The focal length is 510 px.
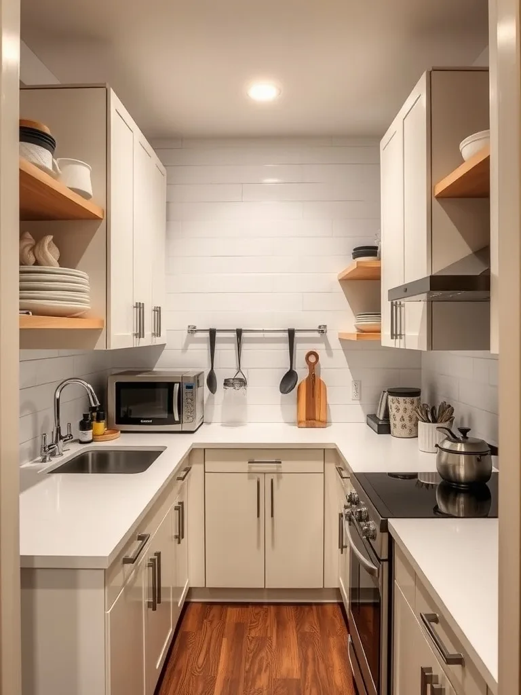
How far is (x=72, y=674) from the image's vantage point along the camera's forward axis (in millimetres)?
1334

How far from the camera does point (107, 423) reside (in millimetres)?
2930

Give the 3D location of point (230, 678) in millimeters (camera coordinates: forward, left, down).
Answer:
(2176, 125, 1398)

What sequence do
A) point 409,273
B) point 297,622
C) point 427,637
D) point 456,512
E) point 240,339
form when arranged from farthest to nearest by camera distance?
1. point 240,339
2. point 297,622
3. point 409,273
4. point 456,512
5. point 427,637

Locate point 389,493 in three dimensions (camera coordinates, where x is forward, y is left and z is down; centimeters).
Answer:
(183, -46, 52)

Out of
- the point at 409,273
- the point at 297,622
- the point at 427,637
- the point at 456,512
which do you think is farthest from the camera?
the point at 297,622

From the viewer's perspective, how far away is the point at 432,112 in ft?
5.96

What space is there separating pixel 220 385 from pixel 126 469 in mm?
934

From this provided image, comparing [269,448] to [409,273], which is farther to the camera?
[269,448]

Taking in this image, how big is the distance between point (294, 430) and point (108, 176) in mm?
1718

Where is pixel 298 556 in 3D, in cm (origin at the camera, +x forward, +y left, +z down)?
(269, -20, 109)

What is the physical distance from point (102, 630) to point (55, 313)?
3.10ft

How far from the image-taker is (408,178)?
205 centimetres

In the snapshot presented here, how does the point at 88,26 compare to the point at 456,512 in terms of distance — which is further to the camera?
the point at 88,26

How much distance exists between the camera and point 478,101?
1.82m

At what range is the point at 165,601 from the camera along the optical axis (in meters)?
2.12

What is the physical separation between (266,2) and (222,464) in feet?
6.71

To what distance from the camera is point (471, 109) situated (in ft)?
6.00

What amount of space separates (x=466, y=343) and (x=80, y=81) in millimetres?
2224

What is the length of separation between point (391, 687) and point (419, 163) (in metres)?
1.76

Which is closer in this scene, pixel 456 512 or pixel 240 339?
pixel 456 512

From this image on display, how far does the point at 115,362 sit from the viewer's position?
3287 millimetres

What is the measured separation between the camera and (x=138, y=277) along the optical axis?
96.8 inches
